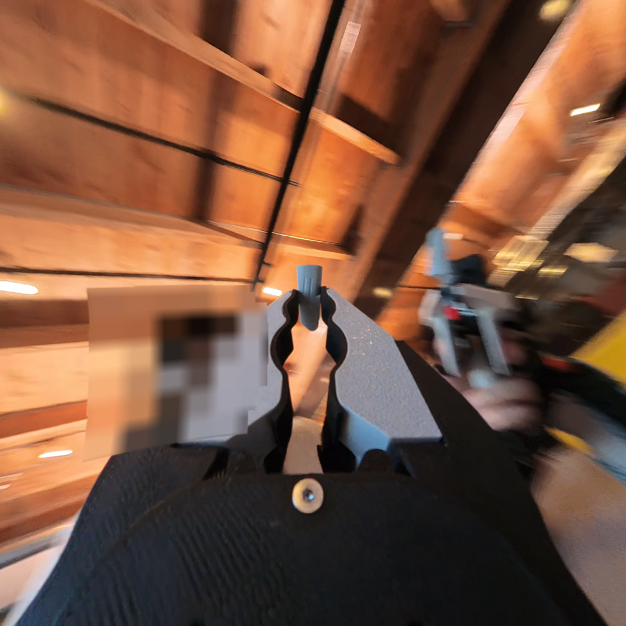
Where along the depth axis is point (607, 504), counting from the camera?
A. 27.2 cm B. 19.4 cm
A
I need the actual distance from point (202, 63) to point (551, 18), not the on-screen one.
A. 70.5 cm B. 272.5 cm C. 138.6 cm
B
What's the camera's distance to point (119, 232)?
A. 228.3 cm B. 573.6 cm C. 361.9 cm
A
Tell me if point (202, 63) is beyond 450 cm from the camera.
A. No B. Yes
A
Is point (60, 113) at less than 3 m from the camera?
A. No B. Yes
B
